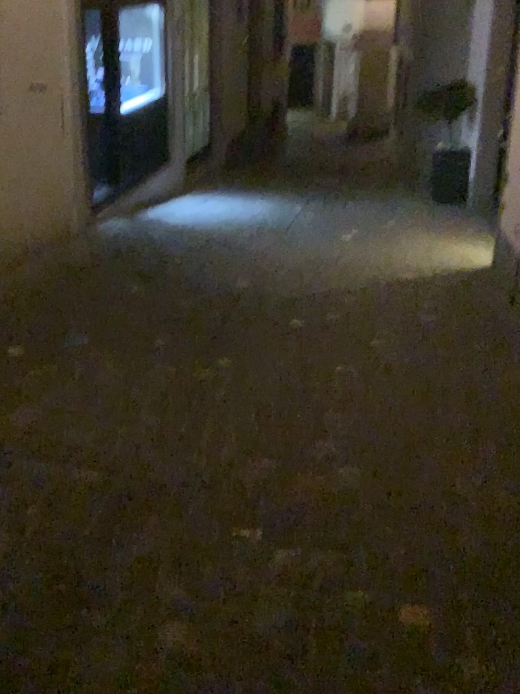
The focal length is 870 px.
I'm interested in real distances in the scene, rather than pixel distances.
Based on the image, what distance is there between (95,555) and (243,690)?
29.9 inches

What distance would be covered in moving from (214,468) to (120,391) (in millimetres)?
816

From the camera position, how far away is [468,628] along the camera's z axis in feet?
7.75

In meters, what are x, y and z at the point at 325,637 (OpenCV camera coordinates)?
(0.17, 0.75, 2.32)

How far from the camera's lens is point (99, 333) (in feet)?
13.6

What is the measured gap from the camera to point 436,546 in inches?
108

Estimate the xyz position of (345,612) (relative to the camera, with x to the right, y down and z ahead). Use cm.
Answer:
(23, 70, 240)

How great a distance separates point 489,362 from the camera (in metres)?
4.22

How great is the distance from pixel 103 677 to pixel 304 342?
2415mm

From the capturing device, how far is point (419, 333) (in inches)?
175

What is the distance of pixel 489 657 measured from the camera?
2261 mm

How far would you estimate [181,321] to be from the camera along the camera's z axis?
4.41m

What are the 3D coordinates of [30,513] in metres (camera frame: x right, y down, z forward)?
(-0.74, 0.54, 2.83)

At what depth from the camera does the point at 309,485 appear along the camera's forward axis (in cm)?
309

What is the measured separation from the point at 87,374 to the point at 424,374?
154cm

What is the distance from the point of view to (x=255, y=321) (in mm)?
4487
